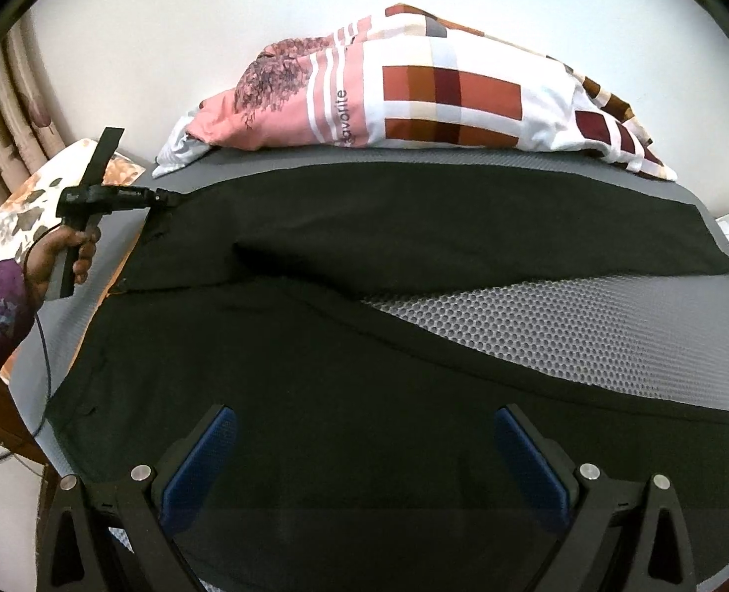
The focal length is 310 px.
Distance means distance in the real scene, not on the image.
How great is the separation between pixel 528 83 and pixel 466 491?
428 millimetres

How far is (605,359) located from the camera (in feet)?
0.547

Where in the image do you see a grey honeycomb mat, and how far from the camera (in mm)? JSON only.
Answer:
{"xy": [589, 323], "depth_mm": 186}

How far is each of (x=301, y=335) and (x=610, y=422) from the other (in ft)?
0.697

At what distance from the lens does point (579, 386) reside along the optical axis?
0.153 m

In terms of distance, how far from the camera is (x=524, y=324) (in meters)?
0.195

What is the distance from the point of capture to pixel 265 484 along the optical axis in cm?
13.7

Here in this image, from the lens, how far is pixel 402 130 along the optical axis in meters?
0.325

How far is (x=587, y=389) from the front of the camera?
0.151m

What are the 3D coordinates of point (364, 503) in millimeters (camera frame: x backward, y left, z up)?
(-128, 0, -105)

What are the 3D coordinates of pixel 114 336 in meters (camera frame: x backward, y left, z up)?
(-0.220, 0.243, -0.034)

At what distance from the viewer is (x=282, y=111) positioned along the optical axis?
1.118 ft

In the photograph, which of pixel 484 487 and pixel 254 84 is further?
pixel 254 84

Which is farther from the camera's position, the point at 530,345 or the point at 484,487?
the point at 530,345

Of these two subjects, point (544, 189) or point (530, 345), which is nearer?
point (530, 345)

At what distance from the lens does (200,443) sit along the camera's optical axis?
7.7cm

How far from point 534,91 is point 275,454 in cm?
45.8

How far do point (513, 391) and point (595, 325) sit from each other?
10.0 cm
